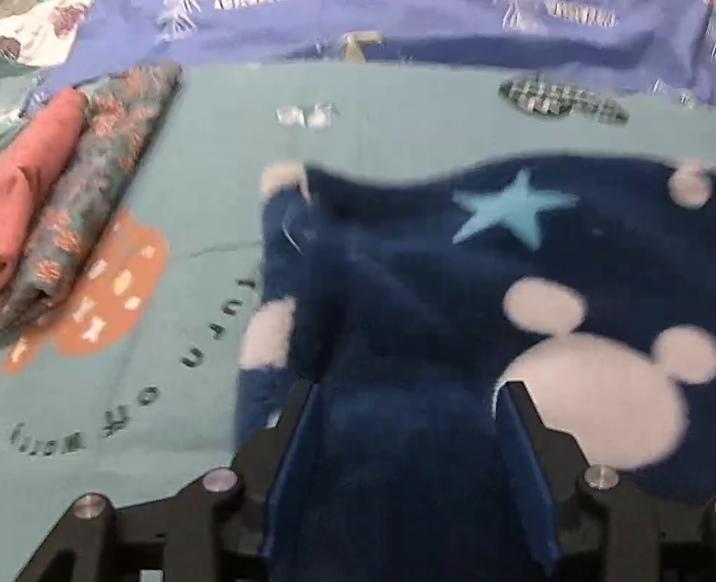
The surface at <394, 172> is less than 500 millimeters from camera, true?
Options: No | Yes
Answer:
Yes
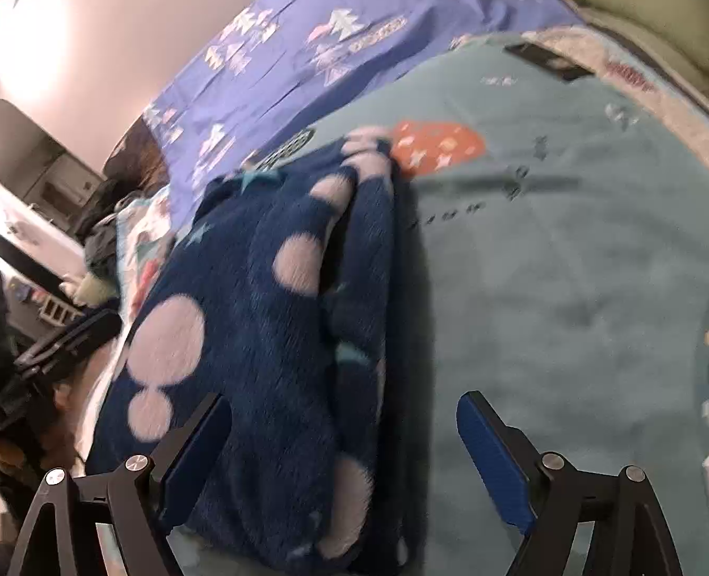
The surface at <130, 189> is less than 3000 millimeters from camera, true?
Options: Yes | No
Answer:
Yes
